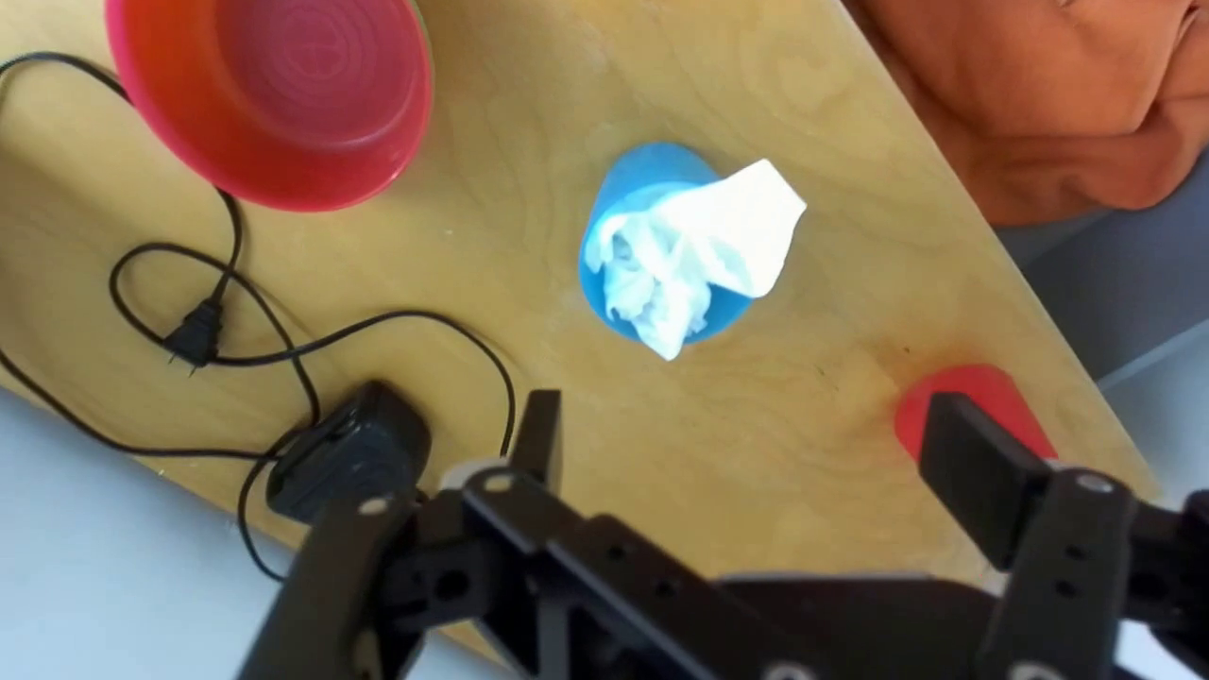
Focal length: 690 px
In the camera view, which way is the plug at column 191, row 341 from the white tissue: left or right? left
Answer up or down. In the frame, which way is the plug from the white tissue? down
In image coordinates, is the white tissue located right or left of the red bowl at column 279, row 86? right
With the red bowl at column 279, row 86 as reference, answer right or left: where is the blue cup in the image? right
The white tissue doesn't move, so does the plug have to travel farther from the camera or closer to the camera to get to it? closer
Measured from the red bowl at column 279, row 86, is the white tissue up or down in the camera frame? down
